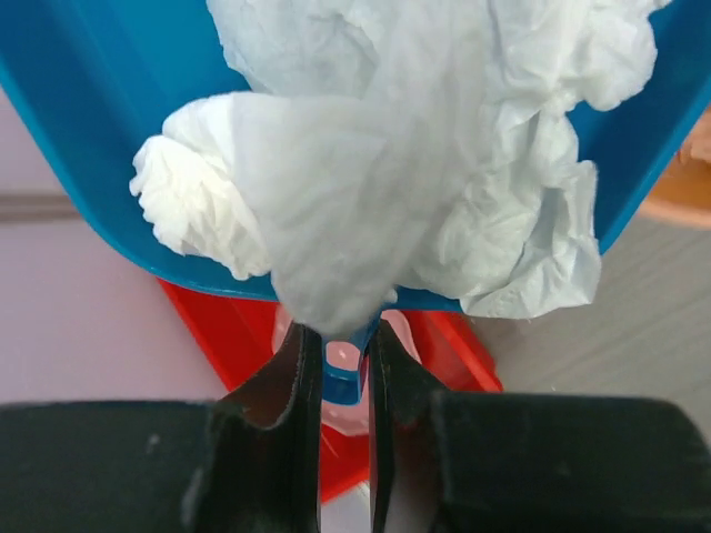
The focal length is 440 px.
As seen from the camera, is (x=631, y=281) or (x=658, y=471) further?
(x=631, y=281)

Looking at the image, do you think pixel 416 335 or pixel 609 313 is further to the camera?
pixel 416 335

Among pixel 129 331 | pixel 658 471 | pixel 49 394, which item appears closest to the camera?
pixel 658 471

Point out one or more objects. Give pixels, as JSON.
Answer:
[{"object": "dustpan", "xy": [100, 100]}, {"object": "paper scraps", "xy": [389, 146]}]

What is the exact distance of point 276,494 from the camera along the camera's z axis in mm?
57

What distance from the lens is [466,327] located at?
0.452 m

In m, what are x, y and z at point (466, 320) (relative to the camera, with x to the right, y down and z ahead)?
(0.116, 0.055, 0.464)

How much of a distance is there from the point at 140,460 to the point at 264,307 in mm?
568

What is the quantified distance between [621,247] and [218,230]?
1.322 ft

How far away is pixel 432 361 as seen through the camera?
489 millimetres

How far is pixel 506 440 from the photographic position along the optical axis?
1.28 inches

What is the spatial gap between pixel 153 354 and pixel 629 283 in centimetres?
51.9

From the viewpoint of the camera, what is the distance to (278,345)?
1.813ft

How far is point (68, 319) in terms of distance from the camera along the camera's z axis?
0.478 meters

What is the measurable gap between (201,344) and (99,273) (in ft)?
0.506

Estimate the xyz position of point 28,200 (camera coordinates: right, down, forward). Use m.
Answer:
(-0.387, -0.081, 0.508)

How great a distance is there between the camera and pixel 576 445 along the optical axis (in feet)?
0.106

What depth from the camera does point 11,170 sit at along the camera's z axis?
479 millimetres
